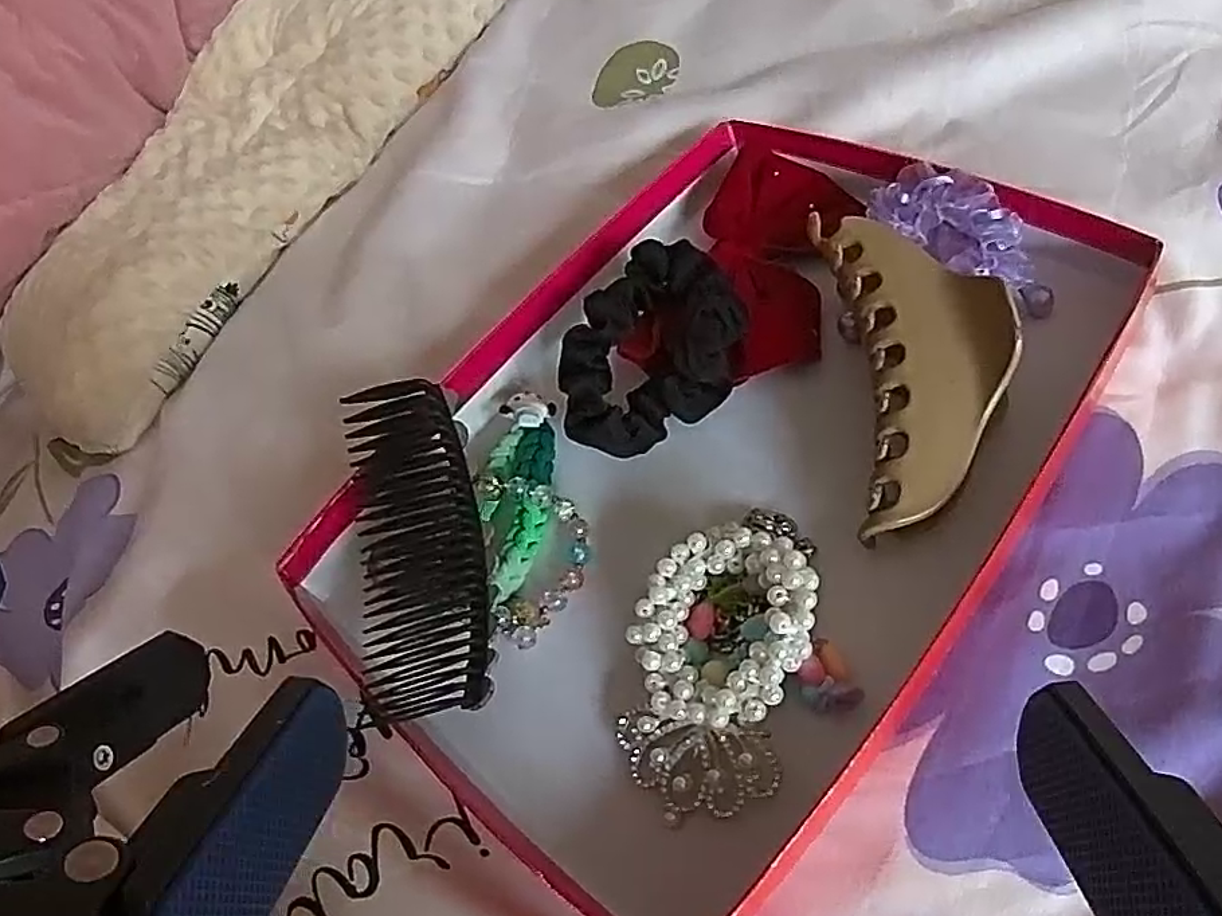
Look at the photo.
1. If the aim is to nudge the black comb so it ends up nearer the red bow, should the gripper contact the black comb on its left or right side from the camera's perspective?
Left
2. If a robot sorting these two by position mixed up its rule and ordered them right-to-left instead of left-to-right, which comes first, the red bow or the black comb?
The red bow
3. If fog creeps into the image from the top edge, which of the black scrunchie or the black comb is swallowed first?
The black scrunchie
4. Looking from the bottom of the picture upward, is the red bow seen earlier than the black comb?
No
